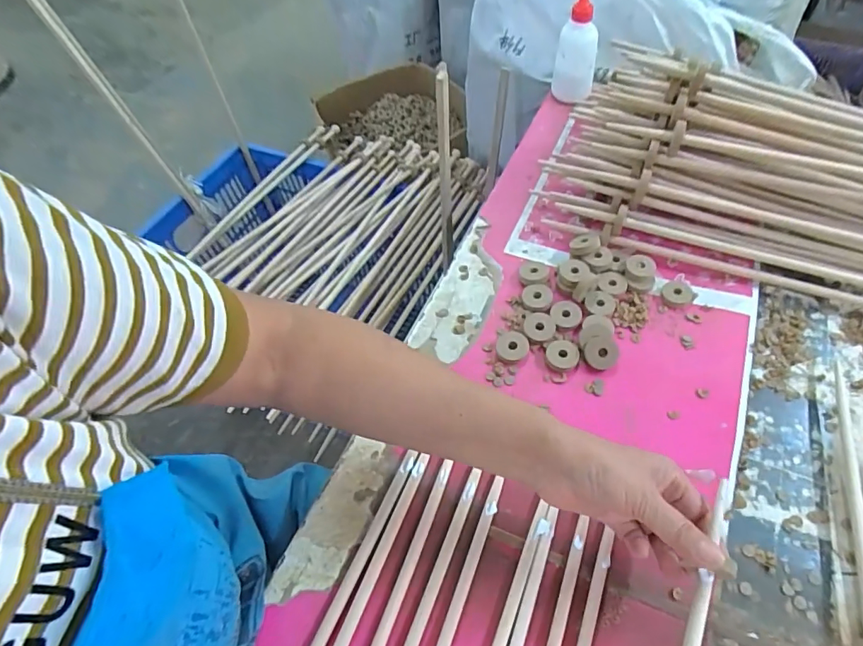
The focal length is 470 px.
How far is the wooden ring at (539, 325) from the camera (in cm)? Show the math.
Edge pixels: (522, 327), (556, 327)
Physical span ≈ 3.7 cm
Span in pixels = 556 - 522 = 34 px
Depth = focal length · physical span / span in pixels = 470 · 3.7 / 34 = 51.1 cm
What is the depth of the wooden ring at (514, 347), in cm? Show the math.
Edge pixels: (495, 347), (529, 347)
Physical span ≈ 3.7 cm
Span in pixels = 529 - 495 = 34 px
Depth = focal length · physical span / span in pixels = 470 · 3.7 / 34 = 51.1 cm
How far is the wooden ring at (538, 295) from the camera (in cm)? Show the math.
Edge pixels: (520, 296), (553, 296)
Physical span ≈ 3.8 cm
Span in pixels = 553 - 520 = 33 px
Depth = focal length · physical span / span in pixels = 470 · 3.8 / 33 = 54.1 cm
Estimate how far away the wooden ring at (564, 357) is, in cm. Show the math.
Edge pixels: (544, 355), (580, 355)
Physical span ≈ 3.8 cm
Span in pixels = 580 - 544 = 36 px
Depth = focal length · physical span / span in pixels = 470 · 3.8 / 36 = 49.6 cm
